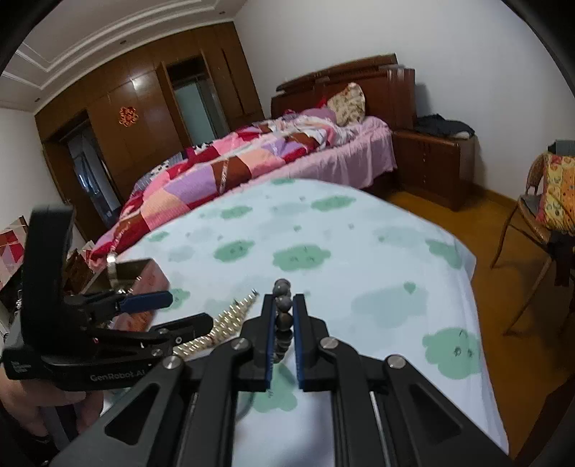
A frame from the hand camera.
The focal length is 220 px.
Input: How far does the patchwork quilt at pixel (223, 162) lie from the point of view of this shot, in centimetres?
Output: That's 104 cm.
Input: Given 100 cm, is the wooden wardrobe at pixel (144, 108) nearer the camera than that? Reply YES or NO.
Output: NO
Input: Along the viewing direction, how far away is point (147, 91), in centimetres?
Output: Its depth is about 216 cm.
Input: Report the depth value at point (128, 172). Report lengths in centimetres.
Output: It's roughly 253 cm from the lens.
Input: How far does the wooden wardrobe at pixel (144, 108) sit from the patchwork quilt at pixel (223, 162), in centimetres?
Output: My estimate is 258 cm.
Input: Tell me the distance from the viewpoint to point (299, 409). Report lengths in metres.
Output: 0.12 m from the camera.
